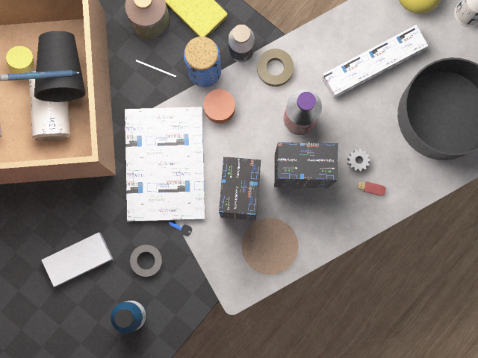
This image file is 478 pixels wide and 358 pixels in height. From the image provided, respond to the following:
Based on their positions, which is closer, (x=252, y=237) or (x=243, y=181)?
(x=243, y=181)

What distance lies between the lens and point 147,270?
1737 millimetres

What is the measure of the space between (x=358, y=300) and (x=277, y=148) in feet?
2.78

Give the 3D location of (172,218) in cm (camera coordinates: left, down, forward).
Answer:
(11.8, 7.1, 175.1)

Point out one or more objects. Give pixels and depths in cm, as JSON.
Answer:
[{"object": "box", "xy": [305, 165], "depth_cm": 162.1}, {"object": "pen", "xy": [36, 75], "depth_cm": 161.2}]

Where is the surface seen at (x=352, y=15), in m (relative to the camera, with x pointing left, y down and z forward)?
(-0.207, -0.300, 1.801)

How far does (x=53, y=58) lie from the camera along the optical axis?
165.5 centimetres

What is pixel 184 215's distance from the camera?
5.745 feet

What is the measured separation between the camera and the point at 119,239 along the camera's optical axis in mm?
1761

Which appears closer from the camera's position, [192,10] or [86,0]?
[86,0]

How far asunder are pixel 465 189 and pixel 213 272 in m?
0.90

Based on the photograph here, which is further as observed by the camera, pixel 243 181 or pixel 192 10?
pixel 192 10

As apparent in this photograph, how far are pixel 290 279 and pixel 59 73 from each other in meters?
0.54

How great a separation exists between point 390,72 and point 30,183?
2.240ft

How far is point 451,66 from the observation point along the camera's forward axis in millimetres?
1748

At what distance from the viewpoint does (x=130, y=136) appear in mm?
1765

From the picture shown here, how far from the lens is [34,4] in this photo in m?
1.69

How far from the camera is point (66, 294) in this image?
68.98 inches
